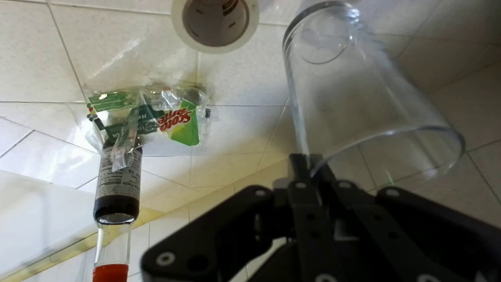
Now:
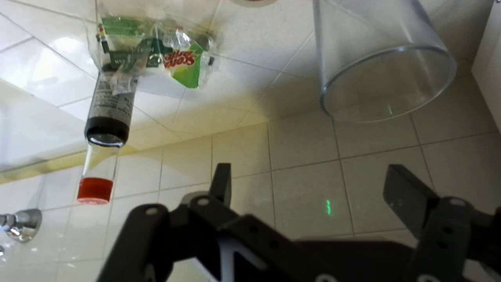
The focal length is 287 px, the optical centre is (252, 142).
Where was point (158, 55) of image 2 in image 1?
[153, 120]
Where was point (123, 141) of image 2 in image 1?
[134, 217]
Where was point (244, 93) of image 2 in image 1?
[253, 135]
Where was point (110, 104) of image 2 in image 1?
[115, 180]
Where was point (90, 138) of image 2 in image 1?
[99, 220]
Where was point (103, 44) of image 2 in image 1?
[97, 121]
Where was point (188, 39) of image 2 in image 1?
[177, 97]
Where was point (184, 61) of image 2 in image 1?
[179, 120]
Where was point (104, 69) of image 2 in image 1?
[105, 146]
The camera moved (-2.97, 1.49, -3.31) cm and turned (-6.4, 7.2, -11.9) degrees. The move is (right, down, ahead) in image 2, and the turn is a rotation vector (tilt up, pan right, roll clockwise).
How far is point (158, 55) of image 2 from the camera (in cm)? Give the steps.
In image 1: (153, 120)
Lens distortion: small
Corrected for the turn = (153, 120) rotated by (6.4, -7.2, 11.9) degrees = (119, 60)
Shift in x = 119 − 158 = -39 px
Pixels from centre = 119 − 252 = -133 px
Depth = (focal length × move right − pixels from centre × move ahead) / shift = (287 × (-2.97) − (-133) × (-3.31)) / (-39) = (-852.39 − 440.23) / (-39) = -1292.62 / (-39) = 33.1 cm
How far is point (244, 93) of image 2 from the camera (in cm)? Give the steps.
In image 1: (253, 135)
Lens distortion: small
Corrected for the turn = (253, 135) rotated by (6.4, -7.2, 11.9) degrees = (222, 99)
Shift in x = 222 − 244 = -22 px
Pixels from centre = 222 − 252 = -30 px
Depth = (focal length × move right − pixels from centre × move ahead) / shift = (287 × (-2.97) − (-30) × (-3.31)) / (-22) = (-852.39 − 99.3) / (-22) = -951.69 / (-22) = 43.3 cm
